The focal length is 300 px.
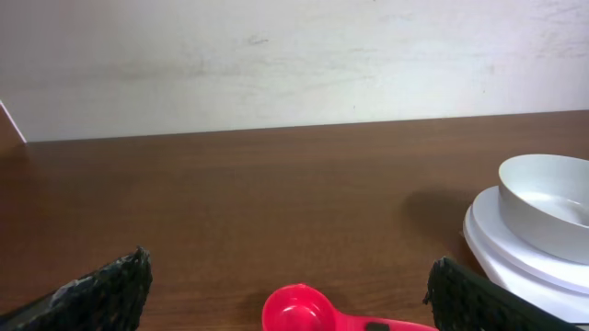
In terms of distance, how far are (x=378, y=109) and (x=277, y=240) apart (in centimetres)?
39.2

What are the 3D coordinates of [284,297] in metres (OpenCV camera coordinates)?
(-0.008, 0.109, 0.246)

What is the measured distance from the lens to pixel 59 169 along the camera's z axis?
0.513 meters

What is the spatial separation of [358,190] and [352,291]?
0.164 metres

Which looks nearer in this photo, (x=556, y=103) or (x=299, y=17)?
(x=299, y=17)

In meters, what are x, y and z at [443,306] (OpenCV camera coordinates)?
(0.046, 0.043, 0.091)

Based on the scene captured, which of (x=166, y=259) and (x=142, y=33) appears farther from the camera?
(x=142, y=33)

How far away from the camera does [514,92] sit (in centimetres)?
60.6

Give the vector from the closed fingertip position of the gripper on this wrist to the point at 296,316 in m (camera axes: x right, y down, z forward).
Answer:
(0.002, 0.090, 0.149)

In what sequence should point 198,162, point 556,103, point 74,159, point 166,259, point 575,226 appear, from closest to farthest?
point 575,226, point 166,259, point 198,162, point 74,159, point 556,103

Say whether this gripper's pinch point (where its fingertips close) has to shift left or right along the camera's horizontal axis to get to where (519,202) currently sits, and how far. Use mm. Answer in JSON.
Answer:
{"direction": "right", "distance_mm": 193}

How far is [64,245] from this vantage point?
1.151 feet

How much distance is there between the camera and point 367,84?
591 mm

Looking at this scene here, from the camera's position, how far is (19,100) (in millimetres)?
581

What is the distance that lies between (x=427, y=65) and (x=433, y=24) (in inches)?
2.89

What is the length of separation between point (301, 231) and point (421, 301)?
0.473 feet

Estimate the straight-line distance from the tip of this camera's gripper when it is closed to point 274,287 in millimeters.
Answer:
211

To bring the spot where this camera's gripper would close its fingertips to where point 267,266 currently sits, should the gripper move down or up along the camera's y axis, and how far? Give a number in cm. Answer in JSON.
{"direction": "down", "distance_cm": 7.1}

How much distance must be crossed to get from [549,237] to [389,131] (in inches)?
14.33

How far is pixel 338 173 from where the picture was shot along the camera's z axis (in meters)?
0.460

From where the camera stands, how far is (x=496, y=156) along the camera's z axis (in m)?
0.478

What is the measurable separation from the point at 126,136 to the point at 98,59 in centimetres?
15.5

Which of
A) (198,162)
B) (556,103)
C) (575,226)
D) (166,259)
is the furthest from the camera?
(556,103)

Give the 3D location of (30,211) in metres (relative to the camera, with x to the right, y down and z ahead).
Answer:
(-0.368, 0.064, 0.412)

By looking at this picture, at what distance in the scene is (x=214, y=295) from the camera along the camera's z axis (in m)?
0.283

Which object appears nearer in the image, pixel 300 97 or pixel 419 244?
pixel 419 244

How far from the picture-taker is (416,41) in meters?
0.553
